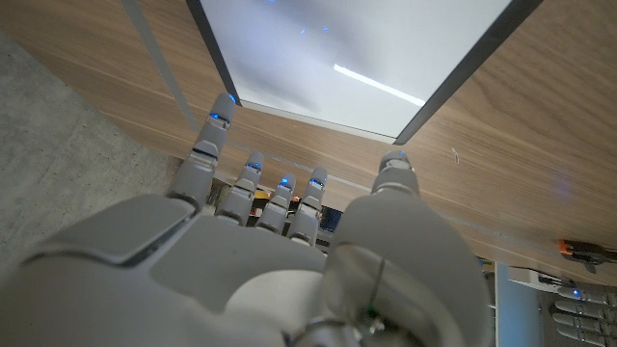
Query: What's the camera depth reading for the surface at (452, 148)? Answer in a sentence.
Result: From the viewpoint of this photo, the surface at (452, 148) is 25.1 centimetres away.
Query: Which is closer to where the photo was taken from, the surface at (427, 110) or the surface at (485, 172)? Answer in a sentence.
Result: In the comparison between the surface at (427, 110) and the surface at (485, 172), the closer to the camera is the surface at (427, 110).
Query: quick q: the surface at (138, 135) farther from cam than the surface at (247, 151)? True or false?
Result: True.
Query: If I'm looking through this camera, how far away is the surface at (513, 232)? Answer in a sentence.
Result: By my estimate, the surface at (513, 232) is 45.2 centimetres from the camera.
